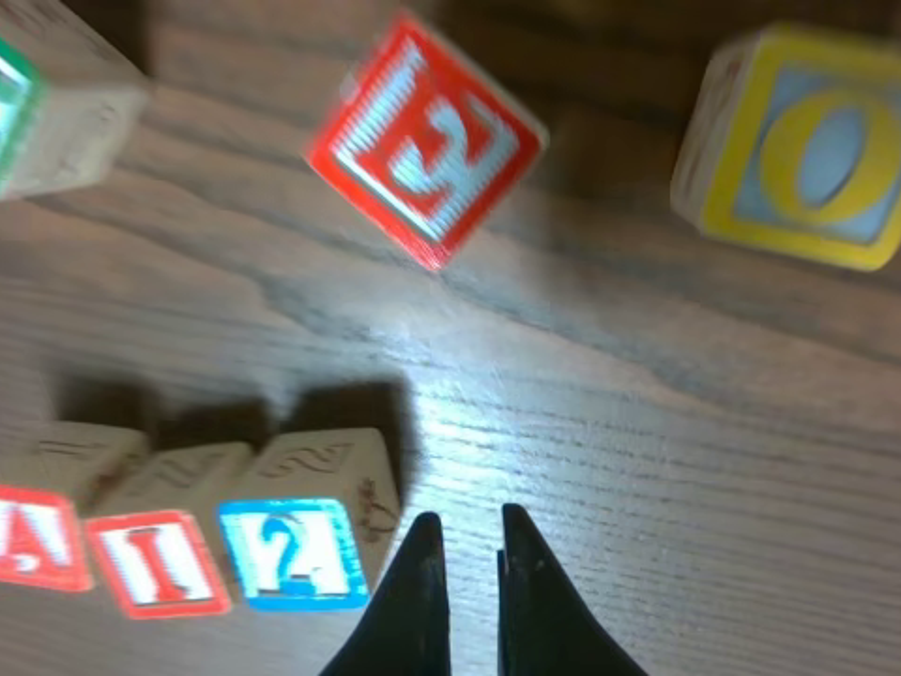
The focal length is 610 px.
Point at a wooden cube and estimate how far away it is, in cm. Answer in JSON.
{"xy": [29, 496], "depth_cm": 14.1}
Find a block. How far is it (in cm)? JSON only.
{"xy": [828, 113], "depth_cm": 8.7}
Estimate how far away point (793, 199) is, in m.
0.092
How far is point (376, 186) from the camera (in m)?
0.101
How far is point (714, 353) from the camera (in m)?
0.133
